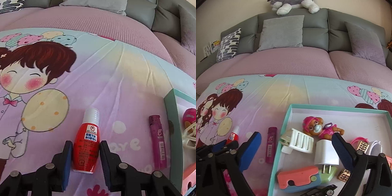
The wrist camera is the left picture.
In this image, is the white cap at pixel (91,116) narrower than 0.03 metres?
yep
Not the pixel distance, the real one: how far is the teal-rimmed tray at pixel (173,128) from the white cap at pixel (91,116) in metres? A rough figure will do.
0.13
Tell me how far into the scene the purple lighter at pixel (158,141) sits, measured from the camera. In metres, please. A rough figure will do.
0.14
